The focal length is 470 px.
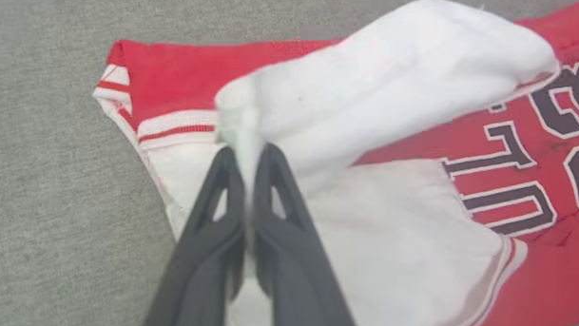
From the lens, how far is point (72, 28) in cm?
23.1

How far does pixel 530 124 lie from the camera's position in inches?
10.71

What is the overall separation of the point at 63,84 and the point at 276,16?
0.12m

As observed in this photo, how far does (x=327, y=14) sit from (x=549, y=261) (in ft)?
0.57

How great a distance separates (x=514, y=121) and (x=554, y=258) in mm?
77

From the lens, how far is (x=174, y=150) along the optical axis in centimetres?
21.0

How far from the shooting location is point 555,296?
0.23m

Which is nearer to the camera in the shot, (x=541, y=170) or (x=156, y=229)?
(x=156, y=229)

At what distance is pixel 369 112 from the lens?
0.16 m

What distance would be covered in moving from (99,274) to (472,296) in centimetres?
16.4

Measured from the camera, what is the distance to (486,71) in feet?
0.54

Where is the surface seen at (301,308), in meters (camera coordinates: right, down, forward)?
(0.002, 0.021, 0.069)

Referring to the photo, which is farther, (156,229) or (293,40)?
(293,40)

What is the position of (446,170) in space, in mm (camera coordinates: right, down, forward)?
(82, 3, 249)

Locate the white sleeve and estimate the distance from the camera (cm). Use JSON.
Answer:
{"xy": [384, 72], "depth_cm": 16.2}

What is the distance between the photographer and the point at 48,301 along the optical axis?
189mm

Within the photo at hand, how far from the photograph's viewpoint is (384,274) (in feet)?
0.70
